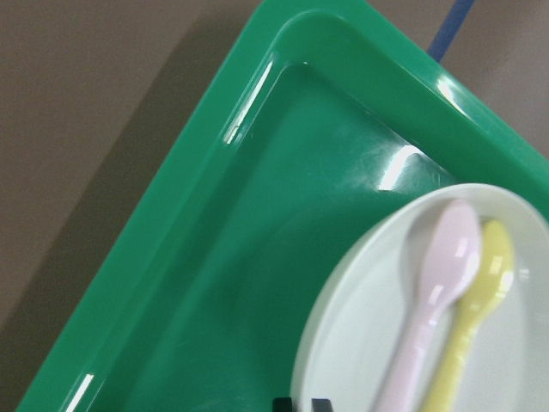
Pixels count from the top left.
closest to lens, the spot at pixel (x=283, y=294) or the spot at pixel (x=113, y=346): The spot at pixel (x=113, y=346)
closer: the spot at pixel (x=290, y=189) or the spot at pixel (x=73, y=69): The spot at pixel (x=73, y=69)
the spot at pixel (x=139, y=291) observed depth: 16.6 cm
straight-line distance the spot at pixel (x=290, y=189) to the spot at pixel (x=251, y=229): 2.7 cm
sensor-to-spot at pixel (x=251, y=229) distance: 18.7 cm
